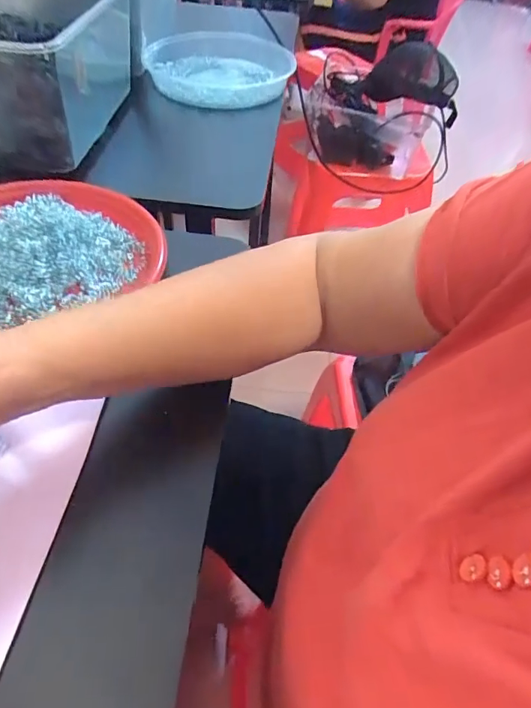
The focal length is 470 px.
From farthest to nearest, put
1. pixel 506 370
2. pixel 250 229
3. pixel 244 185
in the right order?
pixel 244 185 > pixel 250 229 > pixel 506 370

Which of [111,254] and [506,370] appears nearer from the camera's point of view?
[506,370]

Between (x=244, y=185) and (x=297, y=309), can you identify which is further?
(x=244, y=185)

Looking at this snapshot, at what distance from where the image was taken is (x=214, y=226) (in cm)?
54.3

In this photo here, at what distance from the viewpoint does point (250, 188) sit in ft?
3.281

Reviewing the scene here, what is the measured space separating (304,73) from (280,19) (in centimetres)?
56.5

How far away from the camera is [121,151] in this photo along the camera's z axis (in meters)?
0.757

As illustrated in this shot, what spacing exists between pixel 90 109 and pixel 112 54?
10.1cm

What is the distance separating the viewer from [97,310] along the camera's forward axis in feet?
0.914

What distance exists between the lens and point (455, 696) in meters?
0.171

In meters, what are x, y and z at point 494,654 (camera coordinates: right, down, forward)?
(0.082, 0.108, 0.168)

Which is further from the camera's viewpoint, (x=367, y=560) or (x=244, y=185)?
(x=244, y=185)

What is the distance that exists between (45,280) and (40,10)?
0.532 m

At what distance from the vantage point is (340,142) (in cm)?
114.1

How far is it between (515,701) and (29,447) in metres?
0.297

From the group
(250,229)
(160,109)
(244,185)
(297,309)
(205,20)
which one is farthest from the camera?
(205,20)

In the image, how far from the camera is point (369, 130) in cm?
114.4

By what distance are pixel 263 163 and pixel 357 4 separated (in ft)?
6.054

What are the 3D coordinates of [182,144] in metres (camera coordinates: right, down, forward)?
(-0.140, -0.353, 0.790)

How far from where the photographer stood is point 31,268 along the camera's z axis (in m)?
0.399

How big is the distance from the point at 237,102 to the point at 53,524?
2.087 feet

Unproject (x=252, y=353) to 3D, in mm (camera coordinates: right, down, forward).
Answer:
(-9, 0, 332)

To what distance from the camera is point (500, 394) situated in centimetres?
21.6
